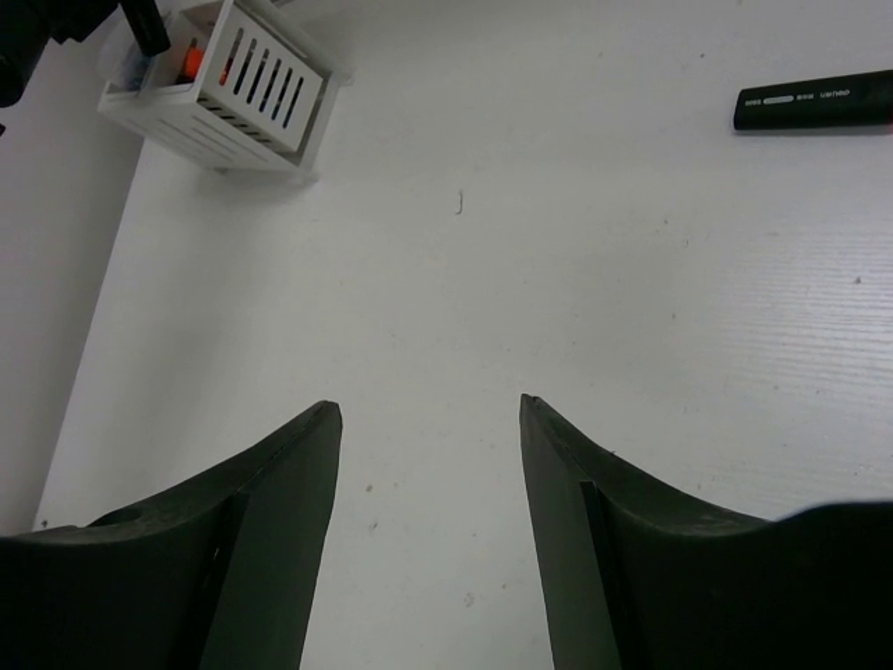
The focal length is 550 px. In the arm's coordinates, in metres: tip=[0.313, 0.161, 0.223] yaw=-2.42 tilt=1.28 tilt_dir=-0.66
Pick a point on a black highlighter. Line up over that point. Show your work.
Black highlighter: at (857, 98)
Going straight down, the gripper lands at: (639, 473)
Offset right in the image ~ 0.137 m
Offset up in the image ~ 0.170 m
Image right, in the arm's axes = (cos(yaw), sin(yaw)) = (cos(-2.42), sin(-2.42)) = (-0.751, -0.661)
Image up, in the arm's axes = (-sin(yaw), cos(yaw)) = (0.661, -0.751)
Move = offset right * image right + offset up * image up = 0.137 * (-0.751, -0.661) + 0.170 * (0.661, -0.751) = (0.009, -0.218) m
Goal = tip + move = (0.313, 0.161) + (0.009, -0.218) = (0.322, -0.057) m
Length of the move = sqrt(0.009**2 + (-0.218)**2) = 0.218 m
Already lined up (within 0.02 m)? 0.218 >= 0.02, so no
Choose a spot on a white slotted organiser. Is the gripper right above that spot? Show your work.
White slotted organiser: at (256, 108)
Going straight down, the gripper lands at: (639, 473)
Offset right in the image ~ -0.249 m
Offset up in the image ~ 0.307 m
Image right, in the arm's axes = (cos(yaw), sin(yaw)) = (cos(-2.42), sin(-2.42)) = (-0.751, -0.661)
Image up, in the arm's axes = (-sin(yaw), cos(yaw)) = (0.661, -0.751)
Move = offset right * image right + offset up * image up = -0.249 * (-0.751, -0.661) + 0.307 * (0.661, -0.751) = (0.390, -0.066) m
Goal = tip + move = (0.313, 0.161) + (0.390, -0.066) = (0.703, 0.095) m
Length of the move = sqrt(0.390**2 + (-0.066)**2) = 0.396 m
Lined up (within 0.02 m)? 0.396 >= 0.02, so no
